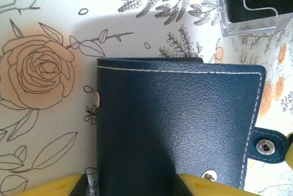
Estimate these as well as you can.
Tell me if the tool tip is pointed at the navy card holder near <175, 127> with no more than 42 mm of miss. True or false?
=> true
